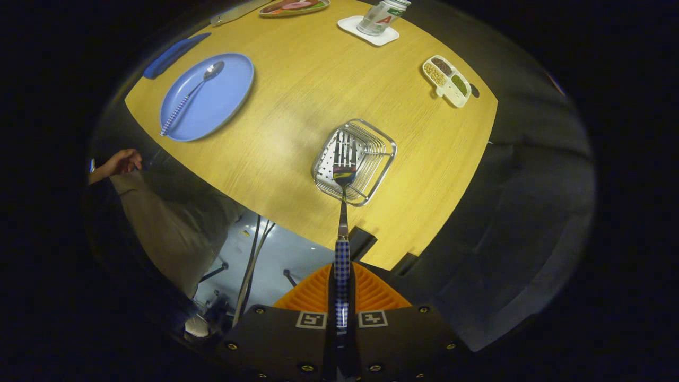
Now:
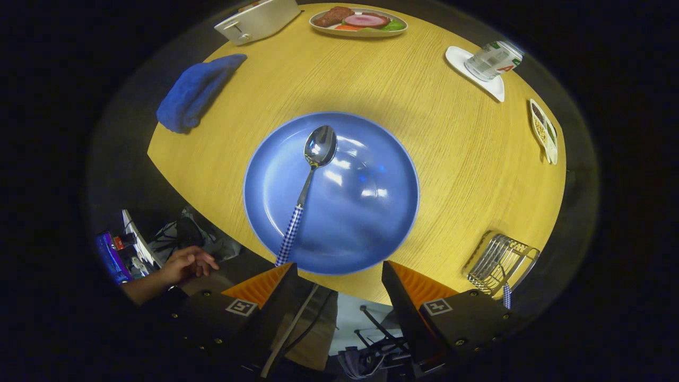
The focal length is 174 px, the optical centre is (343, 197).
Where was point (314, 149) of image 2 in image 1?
[209, 72]
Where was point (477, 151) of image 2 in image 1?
[324, 66]
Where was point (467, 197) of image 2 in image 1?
[304, 95]
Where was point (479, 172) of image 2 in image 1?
[321, 79]
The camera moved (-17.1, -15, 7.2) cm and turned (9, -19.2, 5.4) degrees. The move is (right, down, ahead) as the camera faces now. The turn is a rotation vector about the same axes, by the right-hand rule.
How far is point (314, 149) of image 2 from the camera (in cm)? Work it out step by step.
Match in image 1: (209, 72)
Lens distortion: too large to triangulate
Estimated depth ≈ 19.1 cm
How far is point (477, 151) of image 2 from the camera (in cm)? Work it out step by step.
Match in image 1: (324, 66)
Lens distortion: too large to triangulate
Estimated depth ≈ 19.0 cm
